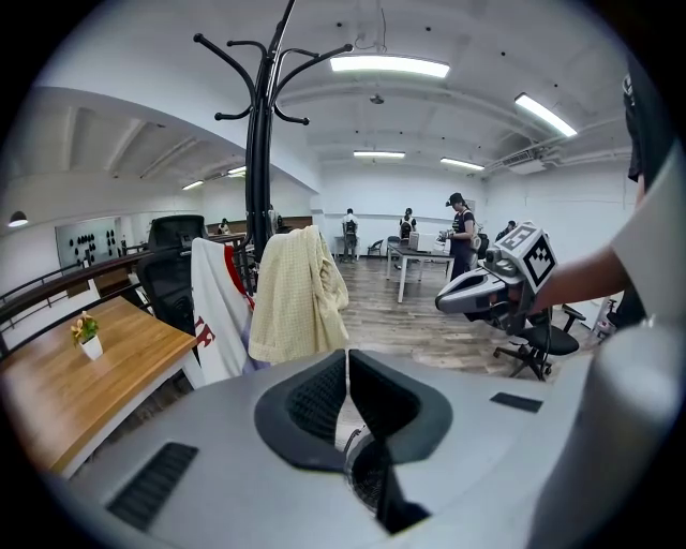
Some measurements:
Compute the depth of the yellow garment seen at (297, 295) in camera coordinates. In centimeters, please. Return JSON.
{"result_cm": 28.2}
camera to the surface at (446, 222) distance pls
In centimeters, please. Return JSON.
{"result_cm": 454.2}
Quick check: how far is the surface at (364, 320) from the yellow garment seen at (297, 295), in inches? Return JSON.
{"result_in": 67.1}
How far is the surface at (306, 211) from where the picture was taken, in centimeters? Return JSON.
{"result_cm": 510.8}
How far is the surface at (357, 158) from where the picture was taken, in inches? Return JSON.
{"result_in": 162.1}
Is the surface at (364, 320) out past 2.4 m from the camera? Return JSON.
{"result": false}
